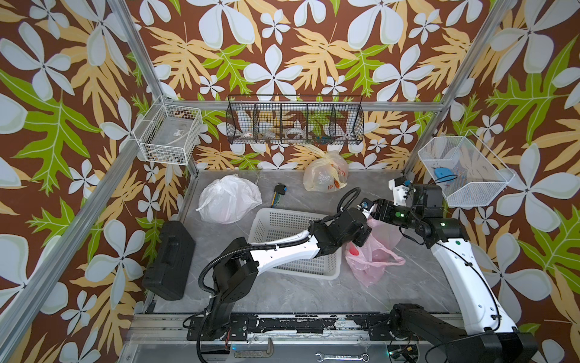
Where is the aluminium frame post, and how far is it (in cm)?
(430, 133), 104.8 cm
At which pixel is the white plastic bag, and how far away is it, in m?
(240, 197), 0.966 m
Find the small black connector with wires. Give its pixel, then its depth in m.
(279, 190), 1.124 m
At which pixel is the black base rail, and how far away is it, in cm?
(378, 325), 74.7 cm
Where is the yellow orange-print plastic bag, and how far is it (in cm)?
(328, 173), 106.8 cm
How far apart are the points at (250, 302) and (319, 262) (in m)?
0.303
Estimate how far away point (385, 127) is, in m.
1.054
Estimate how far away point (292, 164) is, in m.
1.239
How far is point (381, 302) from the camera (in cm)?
81.3
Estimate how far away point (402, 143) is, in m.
1.130
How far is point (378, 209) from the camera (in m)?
0.668
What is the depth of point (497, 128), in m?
0.709
